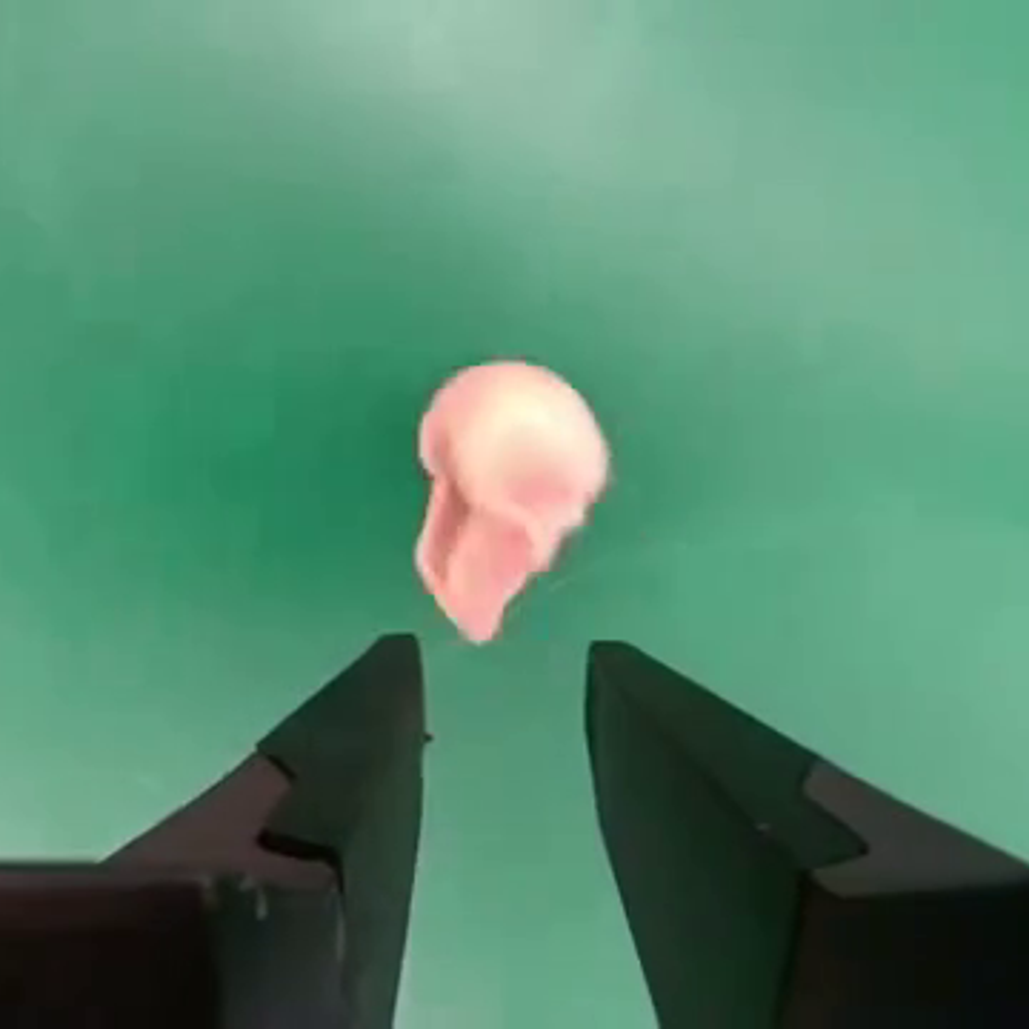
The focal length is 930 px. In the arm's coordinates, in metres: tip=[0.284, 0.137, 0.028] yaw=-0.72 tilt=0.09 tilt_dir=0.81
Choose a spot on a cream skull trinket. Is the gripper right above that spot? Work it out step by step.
Cream skull trinket: at (504, 493)
Spot straight below the gripper: (501, 618)
Gap right in the picture ~ 0.000 m
Gap up in the picture ~ 0.018 m
Picture right, in the arm's axes = (cos(yaw), sin(yaw)) = (cos(-0.72), sin(-0.72)) = (0.752, -0.659)
Picture up, in the arm's axes = (-sin(yaw), cos(yaw)) = (0.659, 0.752)
Move = gap right * picture right + gap up * picture up = 0.000 * (0.752, -0.659) + 0.018 * (0.659, 0.752) = (0.012, 0.014) m
New position = tip + move = (0.284, 0.137) + (0.012, 0.014) = (0.296, 0.151) m
Length of the move = sqrt(0.012**2 + 0.014**2) = 0.018 m
Lined up (within 0.02 m)? 0.018 < 0.02, so yes
